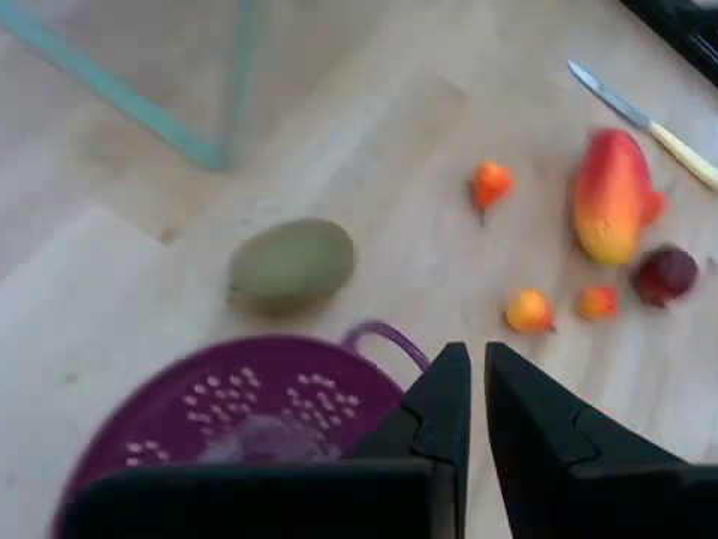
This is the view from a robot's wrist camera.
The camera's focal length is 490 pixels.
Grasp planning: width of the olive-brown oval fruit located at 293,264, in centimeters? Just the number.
4.7
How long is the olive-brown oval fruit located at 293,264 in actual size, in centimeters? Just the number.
7.0
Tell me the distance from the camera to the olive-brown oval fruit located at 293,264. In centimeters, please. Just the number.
25.9
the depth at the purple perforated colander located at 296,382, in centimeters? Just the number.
25.2
